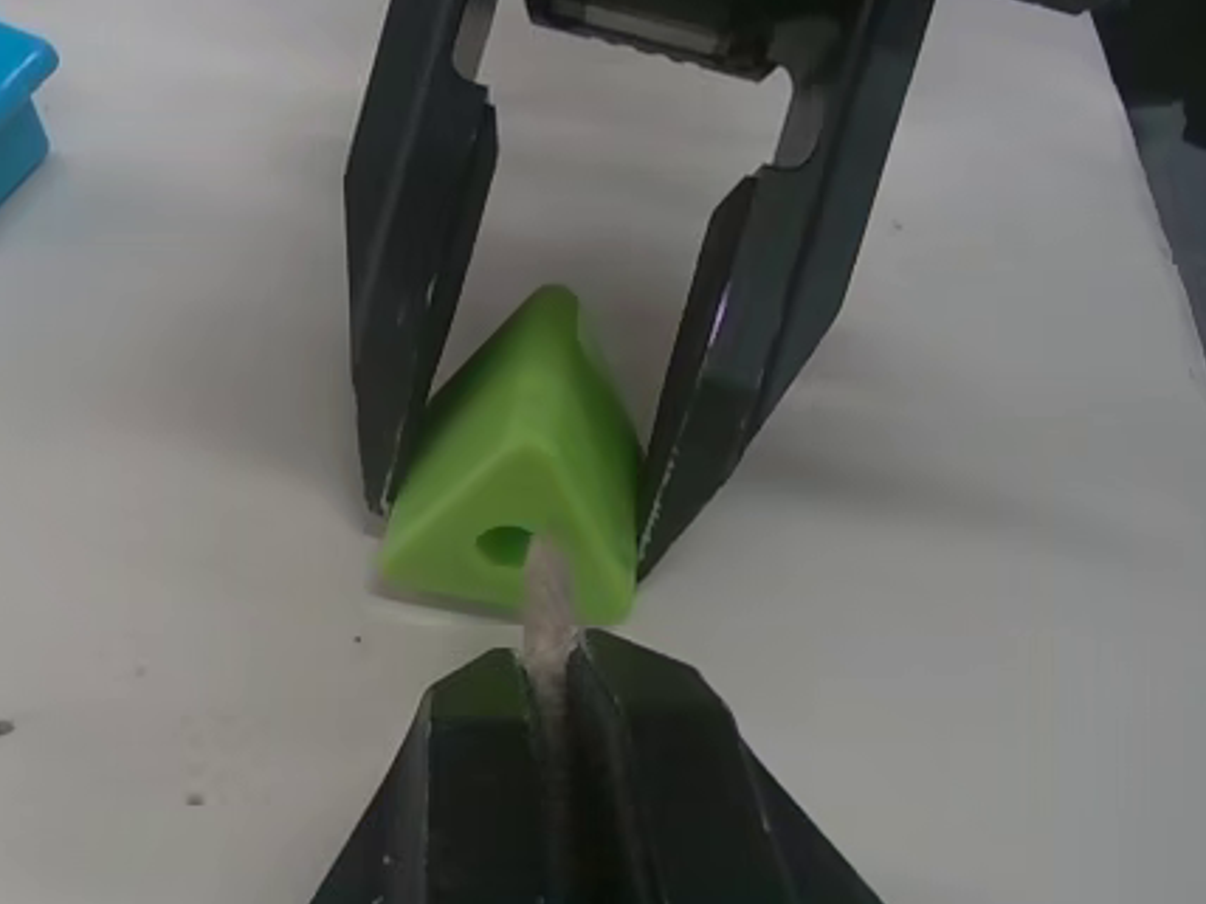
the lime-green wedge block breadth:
2.8 cm
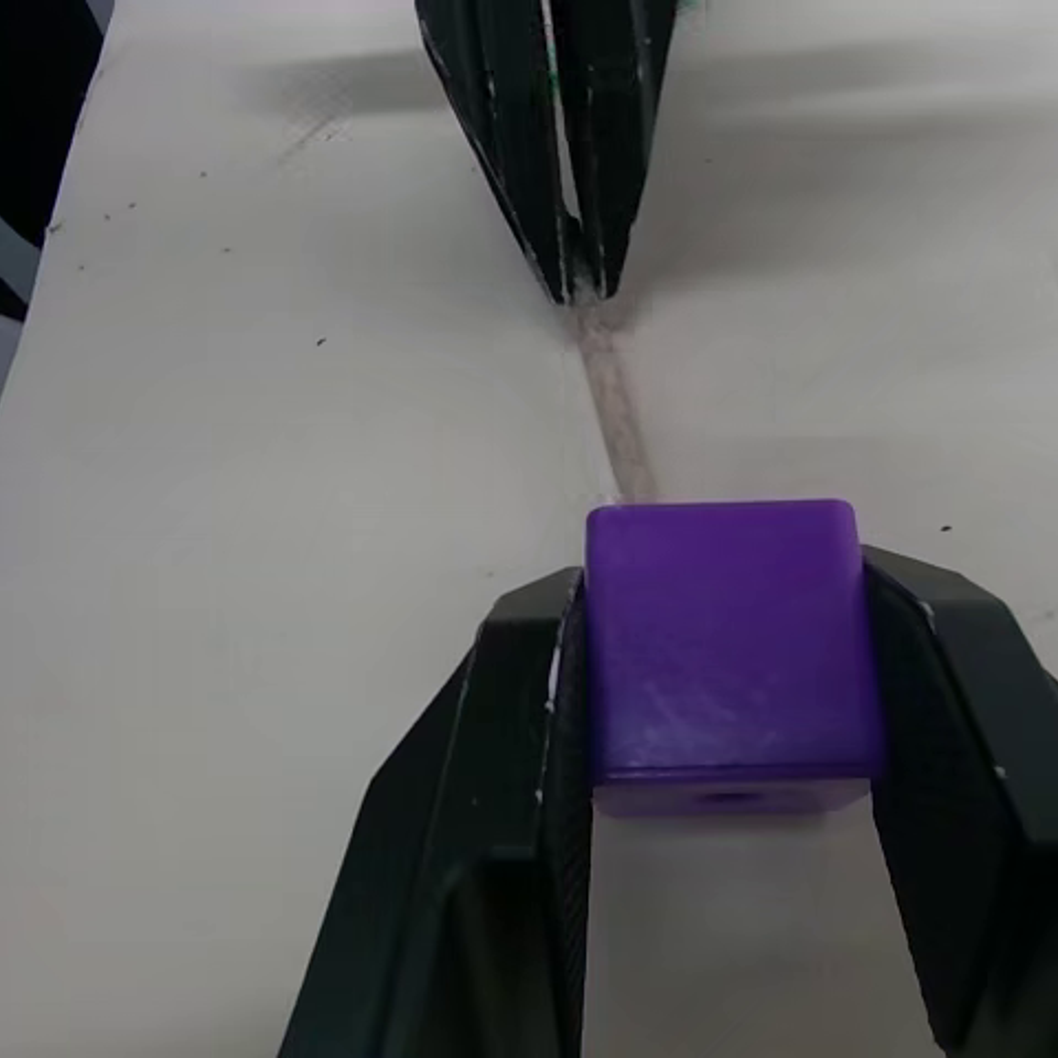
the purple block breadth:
2.7 cm
